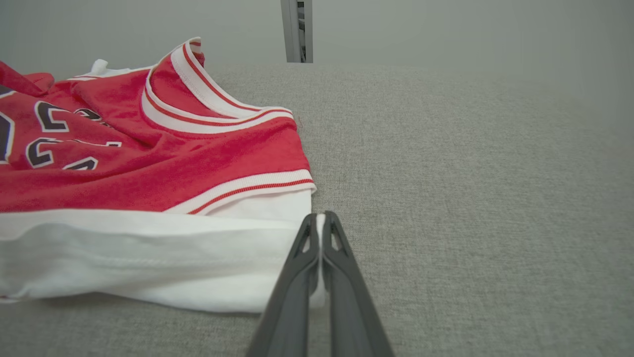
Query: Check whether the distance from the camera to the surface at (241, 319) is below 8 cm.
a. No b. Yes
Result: a
